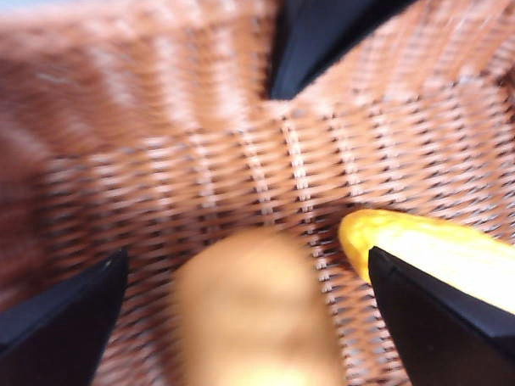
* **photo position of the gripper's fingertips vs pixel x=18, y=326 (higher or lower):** higher
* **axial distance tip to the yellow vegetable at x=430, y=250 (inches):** 1.1
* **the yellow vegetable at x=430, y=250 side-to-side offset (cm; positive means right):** 7.7
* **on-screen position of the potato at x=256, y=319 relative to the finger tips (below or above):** below
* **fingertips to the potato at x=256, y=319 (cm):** 2.1
